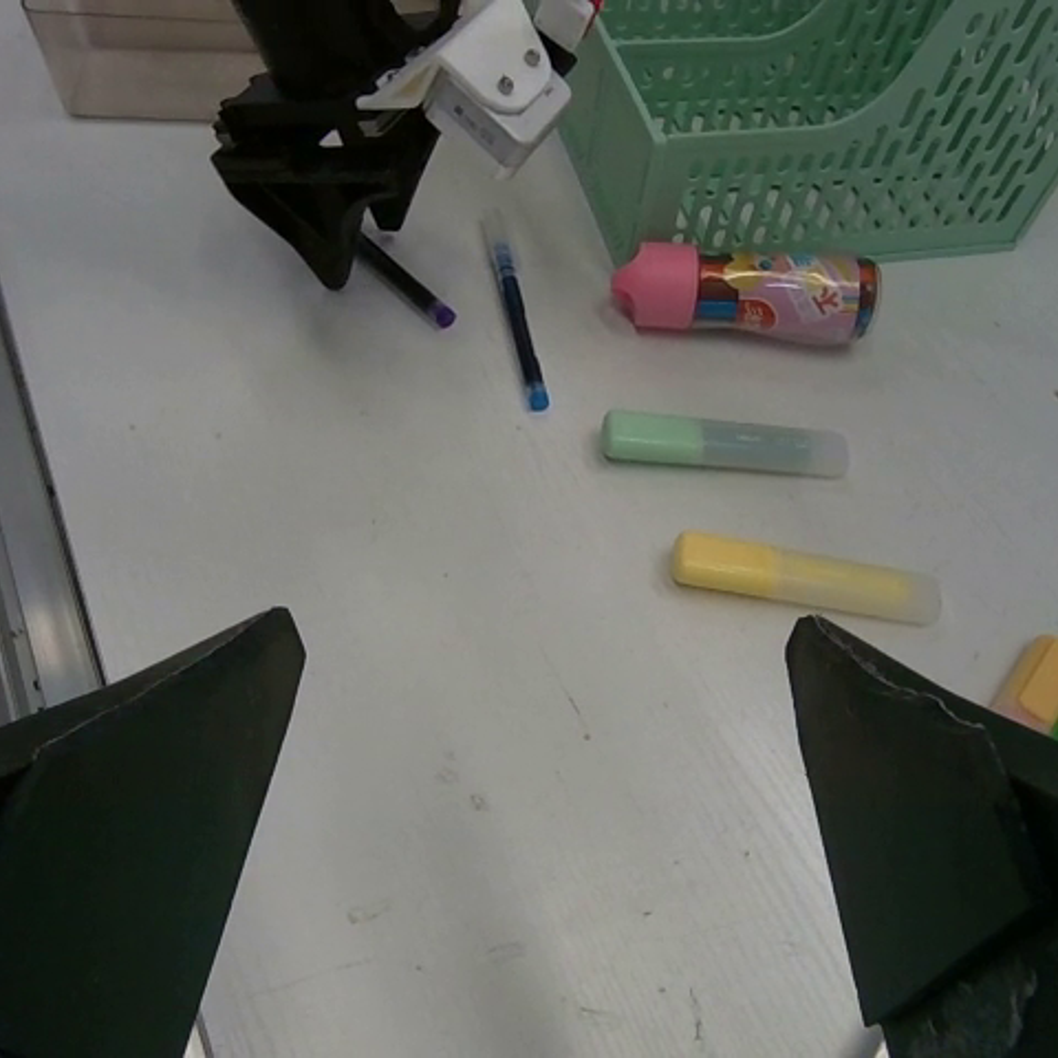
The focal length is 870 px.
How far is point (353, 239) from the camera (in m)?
0.398
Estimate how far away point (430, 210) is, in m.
0.488
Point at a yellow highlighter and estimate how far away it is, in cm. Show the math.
Pixel: (799, 578)
Opposite edges: (673, 556), (941, 601)
Size in the image = √((941 - 673)² + (601 - 556)²) = 272 px
Real size ≈ 12.0 cm
Depth = focal length × real size / size in the image = 870 × 12.0 / 272 = 38.4 cm
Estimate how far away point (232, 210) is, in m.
0.470
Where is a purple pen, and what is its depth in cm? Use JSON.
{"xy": [406, 289], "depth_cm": 44.3}
